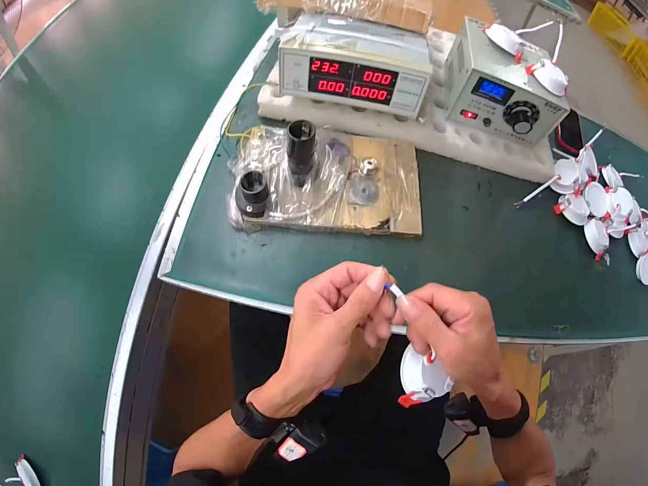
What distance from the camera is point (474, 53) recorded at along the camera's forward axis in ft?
1.273

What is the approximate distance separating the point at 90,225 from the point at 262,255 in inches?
66.85

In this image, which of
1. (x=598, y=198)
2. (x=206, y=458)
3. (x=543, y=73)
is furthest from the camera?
(x=598, y=198)

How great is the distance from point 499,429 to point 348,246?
31.3 cm

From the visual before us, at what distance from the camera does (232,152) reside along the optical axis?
1.607 feet

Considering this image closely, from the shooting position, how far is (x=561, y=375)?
1.072 m

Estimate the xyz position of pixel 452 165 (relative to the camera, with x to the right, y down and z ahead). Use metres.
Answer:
(0.218, -0.130, 0.504)

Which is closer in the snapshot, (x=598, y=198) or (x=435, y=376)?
(x=435, y=376)

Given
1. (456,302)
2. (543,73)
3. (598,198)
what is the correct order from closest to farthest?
(456,302) < (543,73) < (598,198)

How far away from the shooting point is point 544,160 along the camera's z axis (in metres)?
0.466

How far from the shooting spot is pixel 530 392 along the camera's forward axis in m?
1.045

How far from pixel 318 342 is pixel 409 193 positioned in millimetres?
287

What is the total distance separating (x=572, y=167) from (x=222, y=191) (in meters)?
0.622

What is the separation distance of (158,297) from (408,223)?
1.318 ft

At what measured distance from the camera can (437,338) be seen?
252 millimetres

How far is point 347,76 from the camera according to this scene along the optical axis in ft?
1.310

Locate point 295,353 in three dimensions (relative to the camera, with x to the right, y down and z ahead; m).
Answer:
(-0.025, 0.095, 0.262)

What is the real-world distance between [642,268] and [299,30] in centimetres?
78.8

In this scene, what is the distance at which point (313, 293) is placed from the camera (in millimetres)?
284

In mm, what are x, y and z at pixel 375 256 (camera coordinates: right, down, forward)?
(70, 19, 440)

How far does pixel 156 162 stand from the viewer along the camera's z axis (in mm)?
1751

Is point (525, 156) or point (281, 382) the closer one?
point (281, 382)
